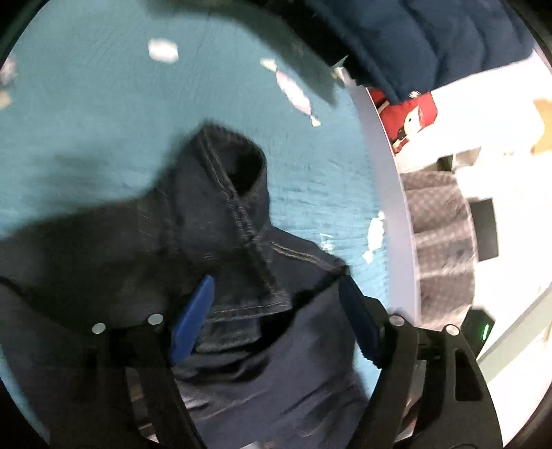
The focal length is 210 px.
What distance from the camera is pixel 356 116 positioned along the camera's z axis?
55.4 centimetres

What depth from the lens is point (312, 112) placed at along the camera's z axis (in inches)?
14.84

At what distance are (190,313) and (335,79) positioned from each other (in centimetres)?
69.3

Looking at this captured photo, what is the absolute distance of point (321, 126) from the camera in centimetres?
38.8

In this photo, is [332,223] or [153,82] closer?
[153,82]

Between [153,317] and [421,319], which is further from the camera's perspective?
[421,319]

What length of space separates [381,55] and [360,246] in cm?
37.0

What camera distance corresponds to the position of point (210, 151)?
0.145 metres

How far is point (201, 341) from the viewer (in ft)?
0.452

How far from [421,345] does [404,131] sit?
3.254ft

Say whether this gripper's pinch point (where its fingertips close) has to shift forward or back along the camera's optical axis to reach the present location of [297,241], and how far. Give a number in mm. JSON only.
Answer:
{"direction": "forward", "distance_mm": 128}

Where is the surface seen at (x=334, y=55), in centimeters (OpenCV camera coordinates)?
(13.7, -39.8, 37.3)

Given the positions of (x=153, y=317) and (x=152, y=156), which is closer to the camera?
(x=153, y=317)

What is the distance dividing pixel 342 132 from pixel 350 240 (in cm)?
26.0

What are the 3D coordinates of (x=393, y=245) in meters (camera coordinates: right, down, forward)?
(0.319, 0.059, 0.513)

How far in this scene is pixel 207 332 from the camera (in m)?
0.142

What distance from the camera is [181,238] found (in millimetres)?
139

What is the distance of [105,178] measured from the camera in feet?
0.416

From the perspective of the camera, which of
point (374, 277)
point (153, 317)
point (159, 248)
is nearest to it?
point (153, 317)

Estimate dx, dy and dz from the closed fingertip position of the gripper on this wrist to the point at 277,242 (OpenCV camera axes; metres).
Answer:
(0.001, -0.014, 0.105)

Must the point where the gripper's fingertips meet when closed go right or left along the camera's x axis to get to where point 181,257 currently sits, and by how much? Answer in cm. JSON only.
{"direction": "left", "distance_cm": 6.9}

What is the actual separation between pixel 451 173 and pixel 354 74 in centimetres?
44.7

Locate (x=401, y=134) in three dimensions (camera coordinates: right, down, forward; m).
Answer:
(0.567, -0.404, 0.776)

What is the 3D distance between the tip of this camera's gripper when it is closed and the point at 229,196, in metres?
0.065

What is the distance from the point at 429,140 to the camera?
1032mm

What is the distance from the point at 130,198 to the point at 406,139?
107.7 cm

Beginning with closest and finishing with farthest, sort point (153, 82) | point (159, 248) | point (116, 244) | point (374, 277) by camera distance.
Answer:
1. point (116, 244)
2. point (159, 248)
3. point (153, 82)
4. point (374, 277)
